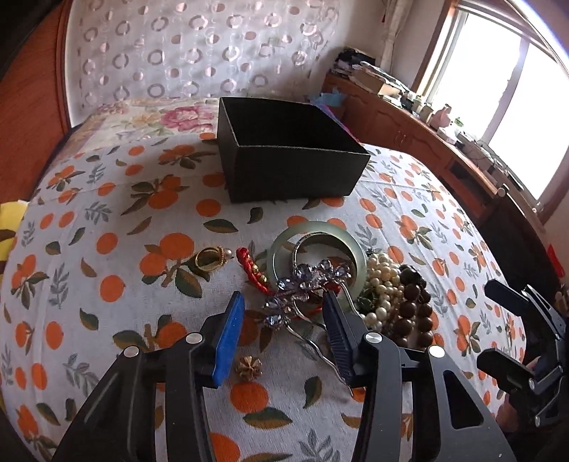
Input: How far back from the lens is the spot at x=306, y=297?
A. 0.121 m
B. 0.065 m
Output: A
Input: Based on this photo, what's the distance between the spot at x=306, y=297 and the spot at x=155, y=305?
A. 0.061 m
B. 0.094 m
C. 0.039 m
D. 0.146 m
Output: B
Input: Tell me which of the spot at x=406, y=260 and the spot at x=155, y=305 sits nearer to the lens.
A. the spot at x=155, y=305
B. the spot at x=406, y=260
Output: A
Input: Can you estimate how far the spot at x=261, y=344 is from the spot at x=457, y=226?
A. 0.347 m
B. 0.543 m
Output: A
